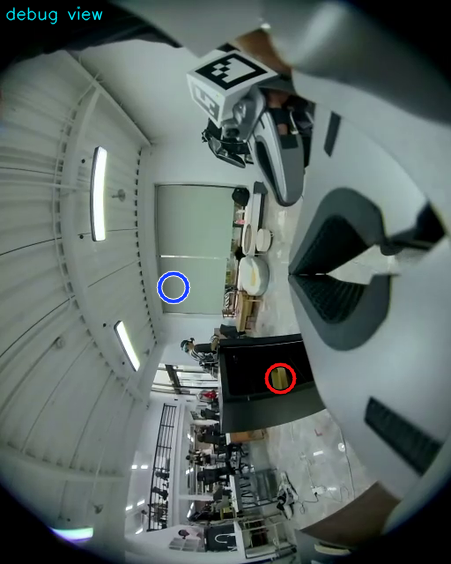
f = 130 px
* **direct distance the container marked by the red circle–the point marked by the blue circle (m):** 3.44
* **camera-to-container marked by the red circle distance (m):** 0.61
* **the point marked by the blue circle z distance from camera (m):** 3.56
